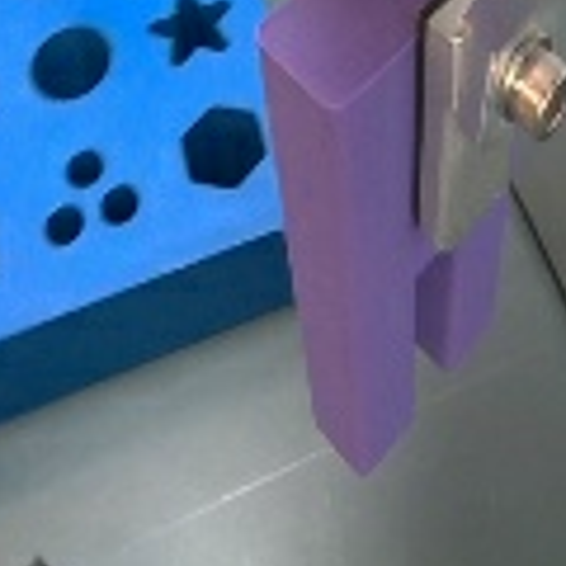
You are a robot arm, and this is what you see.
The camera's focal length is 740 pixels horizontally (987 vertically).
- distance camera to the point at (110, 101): 39.2cm.
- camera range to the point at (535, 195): 38.8cm.
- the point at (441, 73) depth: 12.4cm.
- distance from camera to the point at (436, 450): 34.7cm.
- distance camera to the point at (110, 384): 38.0cm.
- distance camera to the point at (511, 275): 38.3cm.
